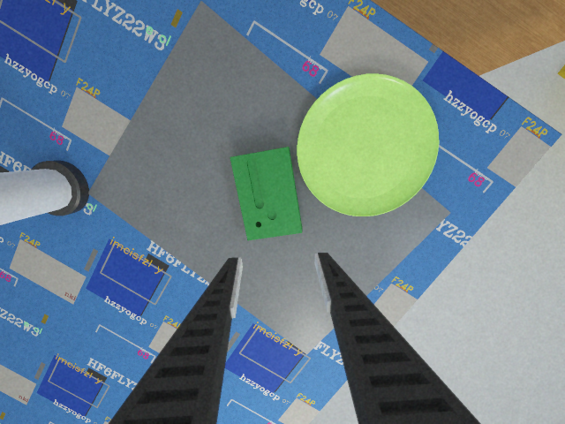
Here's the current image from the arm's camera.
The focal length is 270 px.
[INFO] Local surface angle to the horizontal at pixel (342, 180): 0 degrees
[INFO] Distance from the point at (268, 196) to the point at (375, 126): 18cm
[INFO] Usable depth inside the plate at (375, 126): 1cm
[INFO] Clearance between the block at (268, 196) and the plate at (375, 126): 1cm
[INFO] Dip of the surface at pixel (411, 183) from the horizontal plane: 21 degrees
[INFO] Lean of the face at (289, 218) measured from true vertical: 90 degrees
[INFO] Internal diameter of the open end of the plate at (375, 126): 20cm
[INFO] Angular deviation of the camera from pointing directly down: 14 degrees
